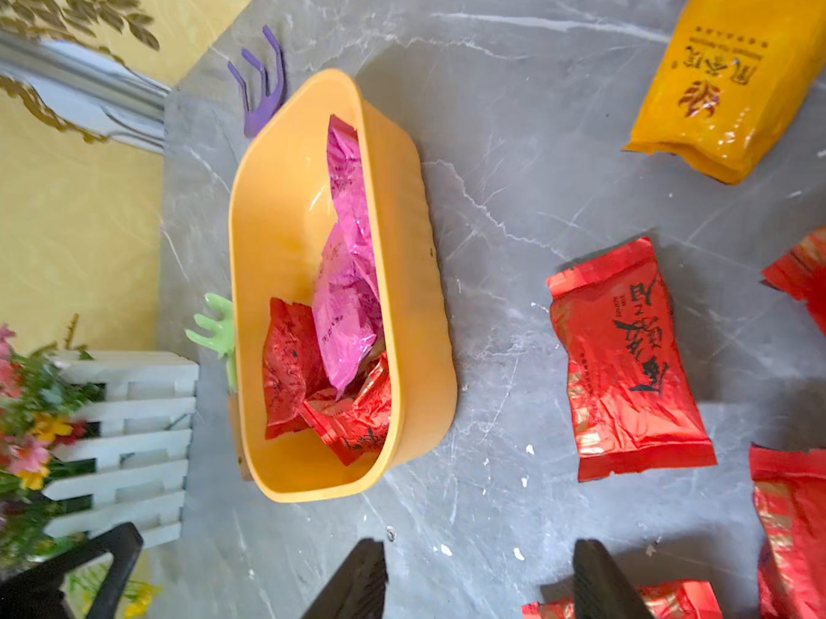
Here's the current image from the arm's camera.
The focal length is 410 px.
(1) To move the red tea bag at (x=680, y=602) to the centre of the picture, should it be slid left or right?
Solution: left
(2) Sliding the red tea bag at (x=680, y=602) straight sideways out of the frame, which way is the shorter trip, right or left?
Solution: right
